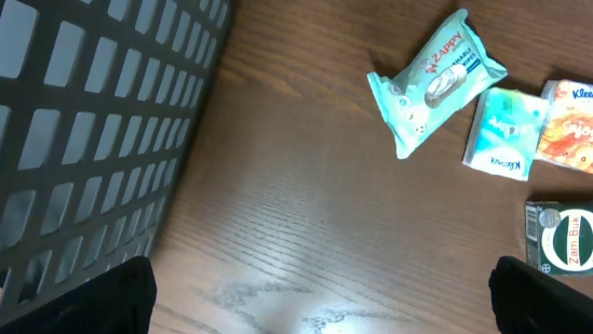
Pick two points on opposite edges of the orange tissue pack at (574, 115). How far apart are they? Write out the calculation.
Actual size ≈ 7.2 cm
Edges: (562, 166), (583, 83)
Size in the image = sqrt((583 - 562)^2 + (166 - 83)^2) = 86 px
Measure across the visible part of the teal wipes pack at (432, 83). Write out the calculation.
Actual size ≈ 10.4 cm
Edges: (383, 118), (484, 47)
Size in the image = sqrt((484 - 383)^2 + (118 - 47)^2) = 123 px
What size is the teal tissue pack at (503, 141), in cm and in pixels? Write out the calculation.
Actual size ≈ 7.5 cm
Edges: (494, 174), (517, 91)
Size in the image = sqrt((517 - 494)^2 + (174 - 91)^2) = 86 px
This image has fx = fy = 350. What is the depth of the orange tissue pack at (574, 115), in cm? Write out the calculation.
Depth = focal length * actual size / size in the image = 350 * 7.2 / 86 = 29.3 cm
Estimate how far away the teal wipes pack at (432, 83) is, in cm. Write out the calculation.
Depth = focal length * actual size / size in the image = 350 * 10.4 / 123 = 29.6 cm
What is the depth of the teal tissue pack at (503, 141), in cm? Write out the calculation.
Depth = focal length * actual size / size in the image = 350 * 7.5 / 86 = 30.5 cm
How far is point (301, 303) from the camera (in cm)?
35.2
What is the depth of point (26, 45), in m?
0.122
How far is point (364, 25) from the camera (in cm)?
33.7
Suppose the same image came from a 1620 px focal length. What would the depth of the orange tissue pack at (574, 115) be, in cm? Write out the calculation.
Depth = focal length * actual size / size in the image = 1620 * 7.2 / 86 = 135.6 cm
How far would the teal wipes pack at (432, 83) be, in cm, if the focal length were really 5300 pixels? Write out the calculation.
Depth = focal length * actual size / size in the image = 5300 * 10.4 / 123 = 448.1 cm
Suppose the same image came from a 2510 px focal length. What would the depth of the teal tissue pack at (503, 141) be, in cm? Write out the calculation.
Depth = focal length * actual size / size in the image = 2510 * 7.5 / 86 = 218.9 cm
